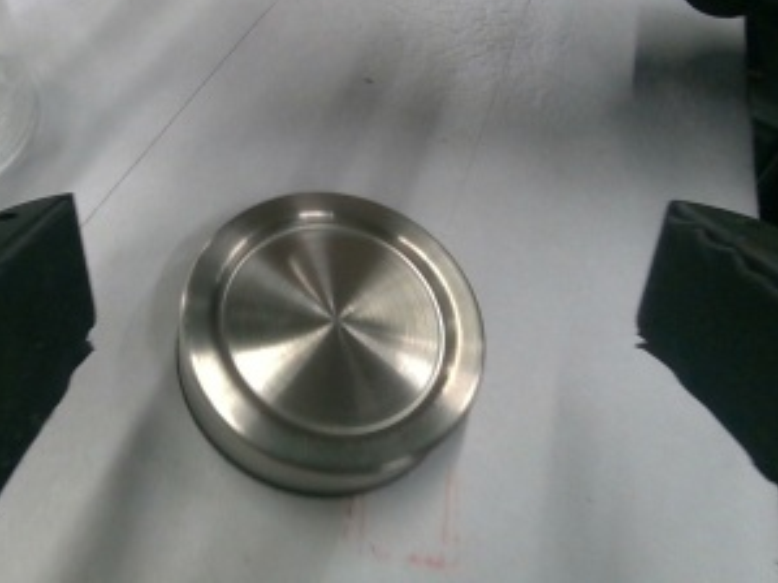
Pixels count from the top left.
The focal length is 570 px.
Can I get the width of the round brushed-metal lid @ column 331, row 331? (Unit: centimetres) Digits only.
7.0
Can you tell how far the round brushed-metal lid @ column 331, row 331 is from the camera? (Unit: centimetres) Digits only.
13.2
